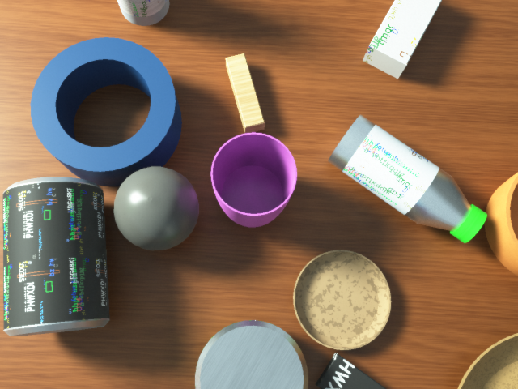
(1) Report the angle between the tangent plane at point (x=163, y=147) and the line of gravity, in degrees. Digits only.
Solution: 0
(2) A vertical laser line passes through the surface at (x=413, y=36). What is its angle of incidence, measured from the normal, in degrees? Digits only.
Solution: 0
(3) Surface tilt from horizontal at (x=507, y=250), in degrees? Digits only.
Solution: 87
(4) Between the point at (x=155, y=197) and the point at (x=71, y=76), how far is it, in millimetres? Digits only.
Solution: 134
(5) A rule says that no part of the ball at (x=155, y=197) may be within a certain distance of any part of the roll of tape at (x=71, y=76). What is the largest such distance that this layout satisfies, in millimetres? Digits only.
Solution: 4
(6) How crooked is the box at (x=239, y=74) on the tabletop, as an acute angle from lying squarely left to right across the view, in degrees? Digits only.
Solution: 75
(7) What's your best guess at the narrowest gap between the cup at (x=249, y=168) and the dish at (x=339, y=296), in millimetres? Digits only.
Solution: 46
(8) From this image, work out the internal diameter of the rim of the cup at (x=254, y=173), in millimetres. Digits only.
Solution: 61
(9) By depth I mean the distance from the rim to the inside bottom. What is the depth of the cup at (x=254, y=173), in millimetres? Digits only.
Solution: 69
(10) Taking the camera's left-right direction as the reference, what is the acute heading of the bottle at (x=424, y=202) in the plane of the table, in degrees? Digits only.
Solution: 36
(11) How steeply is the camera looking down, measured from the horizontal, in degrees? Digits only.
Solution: 76
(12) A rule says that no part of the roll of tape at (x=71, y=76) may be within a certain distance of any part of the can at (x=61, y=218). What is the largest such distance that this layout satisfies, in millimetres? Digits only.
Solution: 8
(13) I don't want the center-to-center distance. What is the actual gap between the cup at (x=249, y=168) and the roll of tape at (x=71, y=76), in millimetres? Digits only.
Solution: 48
